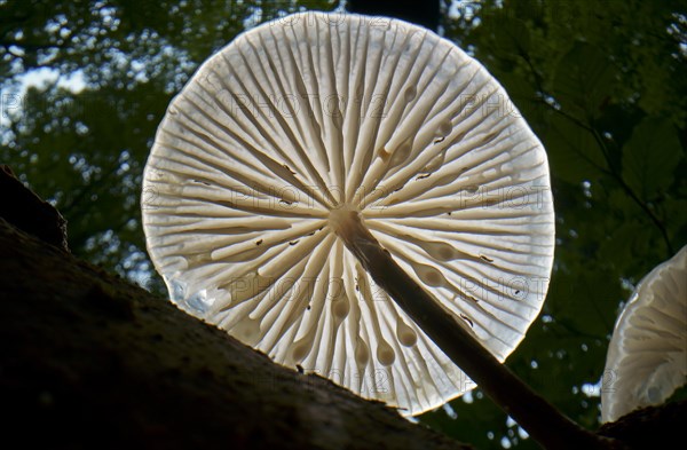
19 centimetres — is point 437,163 closer than that to the camera? (Y/N)
Y
Report the depth value at the translucent mushroom cap located at 362,160. Spell it out.
Fourteen centimetres
Now find how far the translucent mushroom cap located at 362,160 is from point 656,377. Spell it out.
Five centimetres
How far from point 383,53 is point 353,109? Spell it out.
One centimetre
Find the distance between point 353,109 and the camera. Spell it out.
Fourteen centimetres
depth from camera for point 383,53
Spell it out.
Fourteen centimetres
If I'm looking through this camera, how far away is point 656,377? Spell it out.
Thirteen centimetres
